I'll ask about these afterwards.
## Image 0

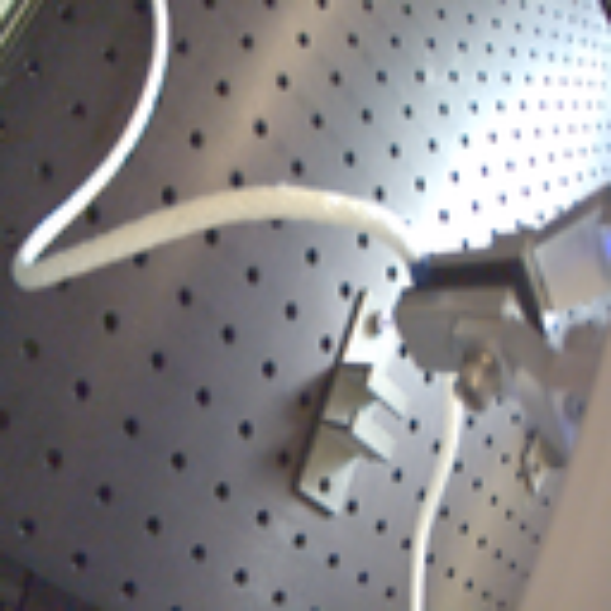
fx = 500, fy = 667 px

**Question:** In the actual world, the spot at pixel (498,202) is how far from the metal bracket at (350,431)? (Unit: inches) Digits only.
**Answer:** 7.9

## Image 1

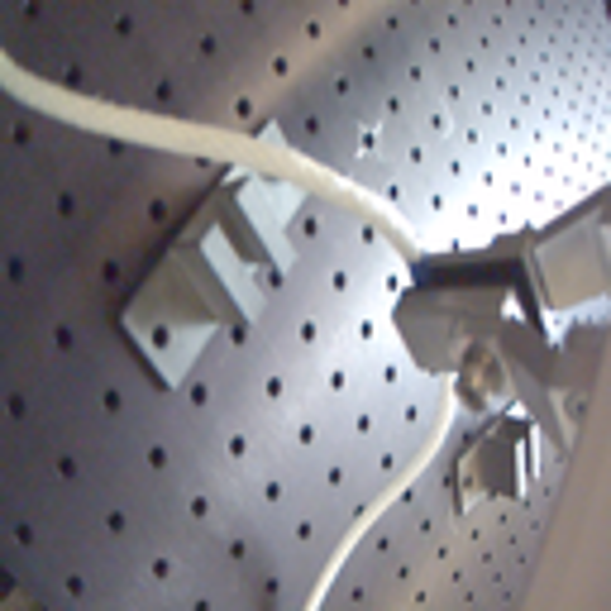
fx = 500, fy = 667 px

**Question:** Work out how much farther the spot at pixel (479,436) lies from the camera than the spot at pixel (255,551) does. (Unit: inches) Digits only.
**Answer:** 3.8

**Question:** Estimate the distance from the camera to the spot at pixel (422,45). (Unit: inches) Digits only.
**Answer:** 10.7

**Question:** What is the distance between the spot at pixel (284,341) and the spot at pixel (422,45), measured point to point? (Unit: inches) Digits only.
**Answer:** 6.1

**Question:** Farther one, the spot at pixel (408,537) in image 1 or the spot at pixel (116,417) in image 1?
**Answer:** spot at pixel (408,537) in image 1

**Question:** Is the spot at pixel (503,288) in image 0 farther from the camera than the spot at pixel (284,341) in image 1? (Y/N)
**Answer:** N.

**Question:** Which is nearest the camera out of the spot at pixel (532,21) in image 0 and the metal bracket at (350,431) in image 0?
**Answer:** metal bracket at (350,431) in image 0

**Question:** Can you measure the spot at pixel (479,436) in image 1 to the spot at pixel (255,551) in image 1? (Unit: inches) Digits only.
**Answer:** 6.5

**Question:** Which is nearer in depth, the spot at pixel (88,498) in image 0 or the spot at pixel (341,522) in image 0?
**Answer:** spot at pixel (88,498) in image 0

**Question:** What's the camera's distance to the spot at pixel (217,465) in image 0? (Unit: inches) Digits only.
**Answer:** 9.1

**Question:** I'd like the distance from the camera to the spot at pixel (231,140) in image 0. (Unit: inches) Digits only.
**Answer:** 9.4

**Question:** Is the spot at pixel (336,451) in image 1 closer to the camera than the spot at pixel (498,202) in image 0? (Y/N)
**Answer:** Y.

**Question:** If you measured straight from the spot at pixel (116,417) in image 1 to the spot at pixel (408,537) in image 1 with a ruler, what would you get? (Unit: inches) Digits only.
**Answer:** 7.0

